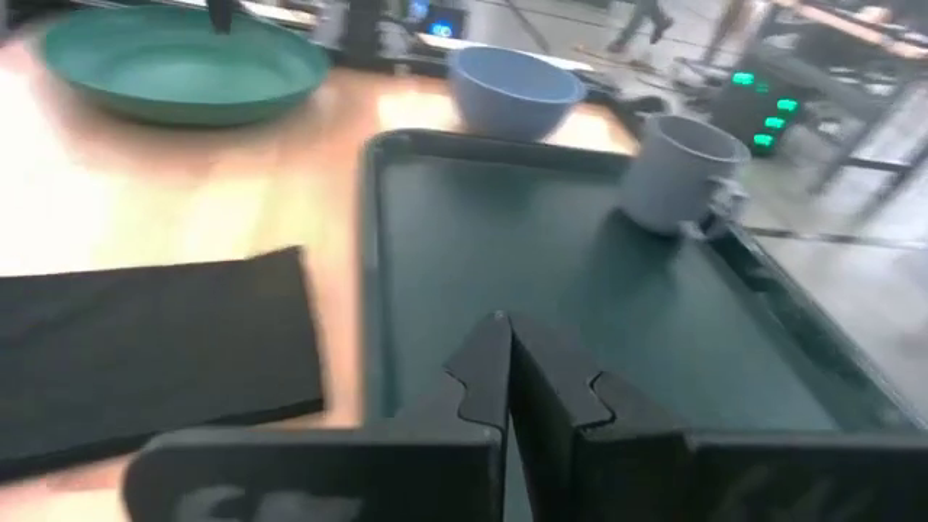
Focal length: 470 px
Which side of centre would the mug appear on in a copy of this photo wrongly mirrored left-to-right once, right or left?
left
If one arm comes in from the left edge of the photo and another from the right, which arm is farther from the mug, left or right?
left
